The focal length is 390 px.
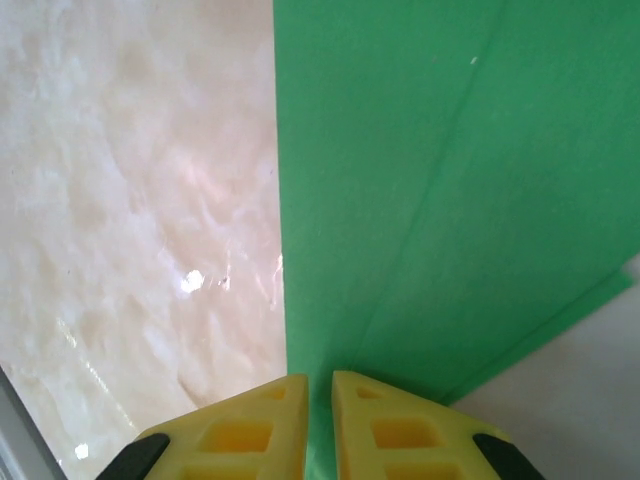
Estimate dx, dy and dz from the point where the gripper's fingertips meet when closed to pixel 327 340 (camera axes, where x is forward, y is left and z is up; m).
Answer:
(0.003, -0.001, 0.012)

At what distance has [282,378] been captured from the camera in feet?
0.28

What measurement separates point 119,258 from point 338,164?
86 mm

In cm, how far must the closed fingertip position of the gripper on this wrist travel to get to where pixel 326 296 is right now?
2.3

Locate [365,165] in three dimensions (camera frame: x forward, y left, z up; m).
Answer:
(0.088, -0.010, 0.018)

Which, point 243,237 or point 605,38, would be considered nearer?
point 605,38

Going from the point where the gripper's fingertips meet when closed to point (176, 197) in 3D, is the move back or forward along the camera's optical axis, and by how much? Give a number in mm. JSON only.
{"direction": "forward", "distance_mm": 24}

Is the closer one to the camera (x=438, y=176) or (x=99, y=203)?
(x=438, y=176)

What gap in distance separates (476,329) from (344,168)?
0.148ft

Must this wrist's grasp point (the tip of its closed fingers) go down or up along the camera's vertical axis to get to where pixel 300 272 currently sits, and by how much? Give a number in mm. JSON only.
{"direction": "up", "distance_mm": 28}

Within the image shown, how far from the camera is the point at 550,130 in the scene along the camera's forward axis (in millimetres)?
71

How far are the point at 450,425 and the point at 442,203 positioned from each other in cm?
4.2

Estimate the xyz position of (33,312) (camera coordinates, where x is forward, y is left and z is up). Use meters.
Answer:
(0.162, 0.119, -0.028)

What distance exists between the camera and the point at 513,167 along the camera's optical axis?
0.07 m

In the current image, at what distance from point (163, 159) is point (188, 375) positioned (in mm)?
66

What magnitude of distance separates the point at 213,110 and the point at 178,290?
5.4cm

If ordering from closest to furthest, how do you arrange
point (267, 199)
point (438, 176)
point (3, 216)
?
point (438, 176)
point (267, 199)
point (3, 216)

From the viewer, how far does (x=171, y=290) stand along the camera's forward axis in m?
0.12

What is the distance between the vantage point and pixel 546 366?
7.3cm

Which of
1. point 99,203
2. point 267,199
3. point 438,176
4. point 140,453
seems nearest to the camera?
point 140,453

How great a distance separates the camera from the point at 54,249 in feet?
0.49

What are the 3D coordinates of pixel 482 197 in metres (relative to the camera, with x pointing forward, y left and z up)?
(0.077, -0.032, 0.009)

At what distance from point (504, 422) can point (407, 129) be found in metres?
0.06

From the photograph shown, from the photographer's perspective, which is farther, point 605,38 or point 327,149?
point 327,149

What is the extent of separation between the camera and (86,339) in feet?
0.47

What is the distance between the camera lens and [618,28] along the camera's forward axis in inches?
2.54

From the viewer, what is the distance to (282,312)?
0.10m
